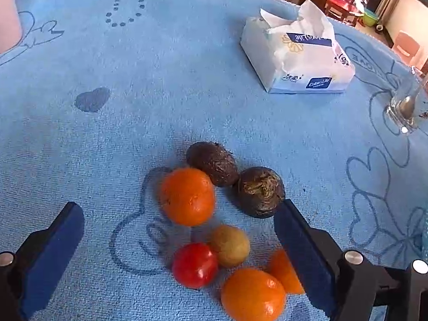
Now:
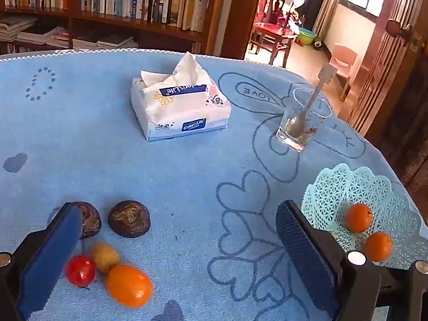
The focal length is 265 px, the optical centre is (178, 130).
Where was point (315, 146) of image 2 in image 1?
[418, 132]
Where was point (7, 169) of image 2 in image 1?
[80, 108]
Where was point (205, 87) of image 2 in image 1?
[330, 42]
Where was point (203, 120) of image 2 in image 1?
[328, 80]
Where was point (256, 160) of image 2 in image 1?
[377, 137]
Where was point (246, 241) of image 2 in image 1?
[373, 231]
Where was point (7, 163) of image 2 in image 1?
[80, 100]
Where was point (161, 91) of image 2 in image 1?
[289, 36]
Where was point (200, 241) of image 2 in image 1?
[333, 227]
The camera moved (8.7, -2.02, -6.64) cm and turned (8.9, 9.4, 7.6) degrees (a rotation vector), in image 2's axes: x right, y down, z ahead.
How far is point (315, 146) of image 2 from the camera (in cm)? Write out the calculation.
Same point in image 1: (418, 132)
Lens distortion: too large to triangulate
Depth ≈ 39.5 cm
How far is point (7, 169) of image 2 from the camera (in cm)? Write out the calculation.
Same point in image 1: (80, 108)
Lens distortion: too large to triangulate
Depth ≈ 27.2 cm
